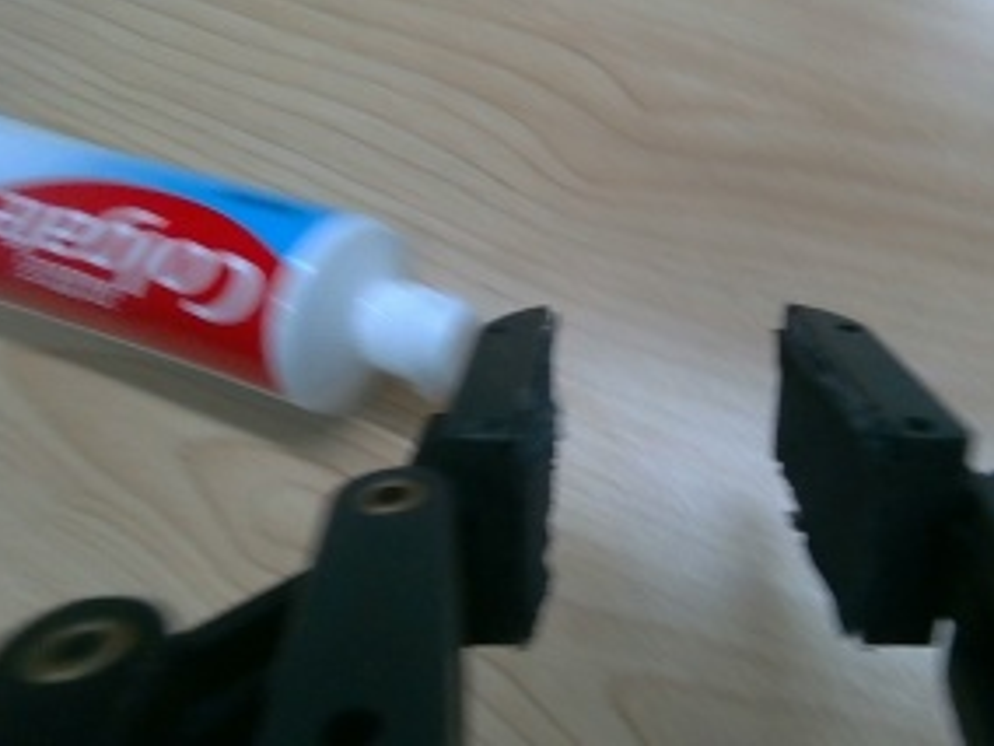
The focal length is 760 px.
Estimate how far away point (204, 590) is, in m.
0.144
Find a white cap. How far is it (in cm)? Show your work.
Location: (414, 320)
Edges: (395, 377), (428, 289)
Apparent span = √((428 − 395)² + (377 − 289)²) = 94 px
True span ≈ 1.7 cm
Depth = focal length × true span / apparent span = 760 × 1.7 / 94 = 13.7 cm
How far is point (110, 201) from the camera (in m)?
0.150
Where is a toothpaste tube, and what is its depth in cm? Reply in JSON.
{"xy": [239, 278], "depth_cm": 13.2}
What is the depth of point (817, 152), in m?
0.177
